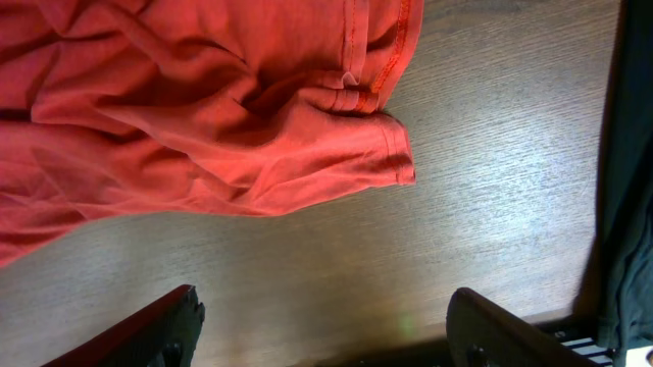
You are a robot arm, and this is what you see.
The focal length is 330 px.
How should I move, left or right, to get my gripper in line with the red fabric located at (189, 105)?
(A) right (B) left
(B) left
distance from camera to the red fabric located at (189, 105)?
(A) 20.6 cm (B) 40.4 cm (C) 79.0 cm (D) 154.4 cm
(A) 20.6 cm
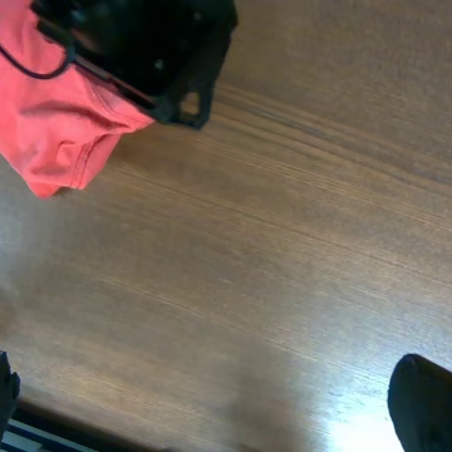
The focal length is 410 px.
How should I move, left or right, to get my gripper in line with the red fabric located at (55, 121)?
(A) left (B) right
(A) left
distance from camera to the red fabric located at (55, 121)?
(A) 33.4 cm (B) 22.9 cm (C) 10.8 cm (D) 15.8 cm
(A) 33.4 cm
